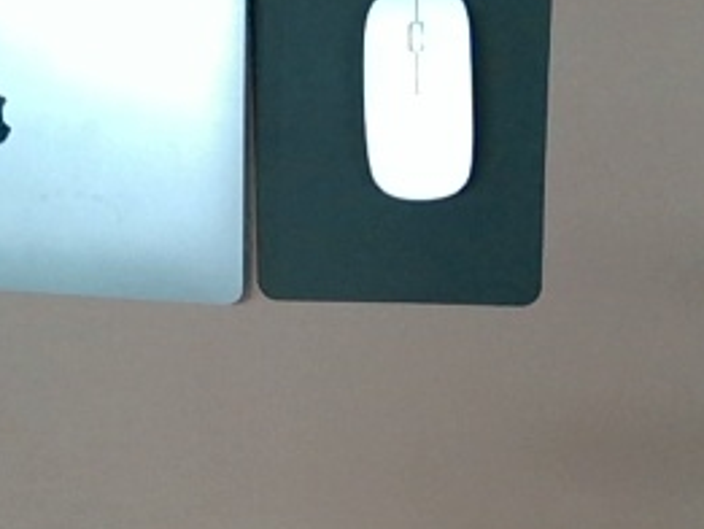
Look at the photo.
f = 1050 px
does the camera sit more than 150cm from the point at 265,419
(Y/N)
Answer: N
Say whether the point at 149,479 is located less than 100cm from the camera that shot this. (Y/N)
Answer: Y
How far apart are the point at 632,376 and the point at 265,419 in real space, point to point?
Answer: 21.9cm
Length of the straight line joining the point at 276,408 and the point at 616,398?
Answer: 20.1cm
